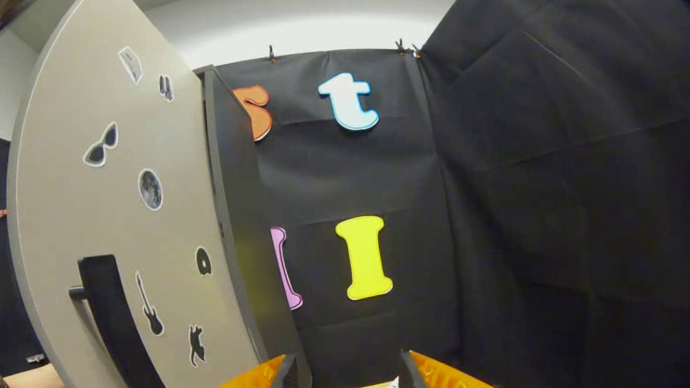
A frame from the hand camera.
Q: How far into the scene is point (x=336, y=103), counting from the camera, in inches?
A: That's 10.0 in.
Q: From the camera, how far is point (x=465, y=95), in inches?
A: Roughly 8.7 in from the viewpoint.
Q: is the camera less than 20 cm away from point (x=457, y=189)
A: no
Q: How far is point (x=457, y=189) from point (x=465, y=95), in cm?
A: About 9.3 cm apart.
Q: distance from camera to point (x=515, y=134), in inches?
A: I'd say 7.1 in.
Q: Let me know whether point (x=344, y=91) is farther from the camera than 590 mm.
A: no
